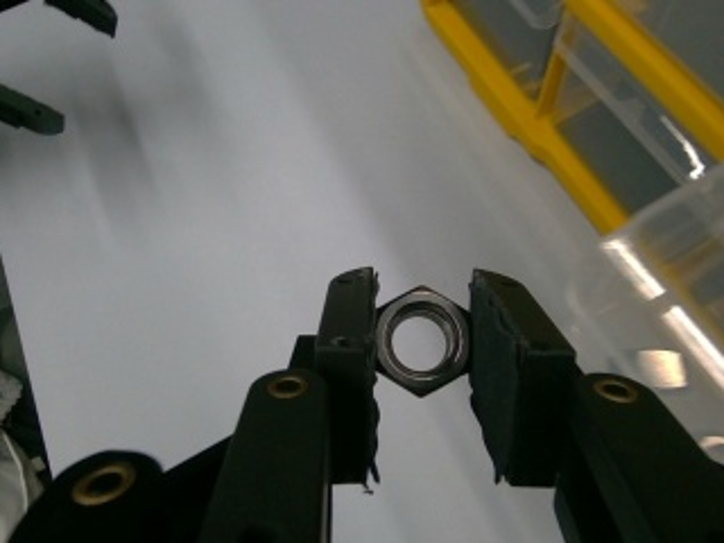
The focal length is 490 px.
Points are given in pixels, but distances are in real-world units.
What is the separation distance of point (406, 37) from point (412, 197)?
14.4cm

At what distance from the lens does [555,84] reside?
0.908 ft

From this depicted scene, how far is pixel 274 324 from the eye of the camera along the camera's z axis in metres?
0.306

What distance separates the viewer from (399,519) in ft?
0.838

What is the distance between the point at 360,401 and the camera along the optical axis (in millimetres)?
77

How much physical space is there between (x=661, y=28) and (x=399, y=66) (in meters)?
0.204

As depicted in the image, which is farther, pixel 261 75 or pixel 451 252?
pixel 261 75

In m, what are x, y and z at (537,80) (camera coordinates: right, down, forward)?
(0.105, -0.115, 0.292)

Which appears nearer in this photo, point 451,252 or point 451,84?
point 451,252

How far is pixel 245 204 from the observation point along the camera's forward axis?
0.342m

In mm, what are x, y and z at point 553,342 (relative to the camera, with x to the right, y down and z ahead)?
(29, 11, 74)

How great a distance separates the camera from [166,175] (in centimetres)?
36.1

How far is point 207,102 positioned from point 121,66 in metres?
0.094

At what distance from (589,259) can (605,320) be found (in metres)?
0.038

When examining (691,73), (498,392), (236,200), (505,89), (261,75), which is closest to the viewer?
(498,392)

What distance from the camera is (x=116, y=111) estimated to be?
1.286 ft

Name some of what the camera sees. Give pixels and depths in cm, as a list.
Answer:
- steel hex nut (421, 340): 28.9 cm

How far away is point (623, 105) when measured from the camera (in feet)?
0.718
